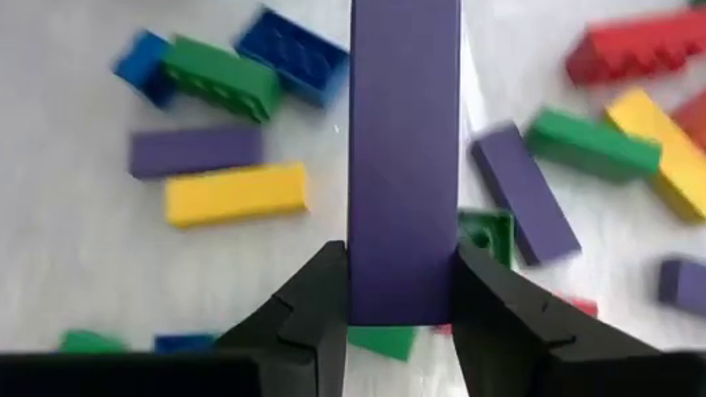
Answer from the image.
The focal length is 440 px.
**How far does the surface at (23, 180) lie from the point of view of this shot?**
Approximately 260 millimeters.

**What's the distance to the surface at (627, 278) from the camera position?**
229 millimeters, roughly.

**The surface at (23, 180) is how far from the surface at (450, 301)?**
279 millimeters or so.

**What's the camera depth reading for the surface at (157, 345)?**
I'd say 209 millimeters.

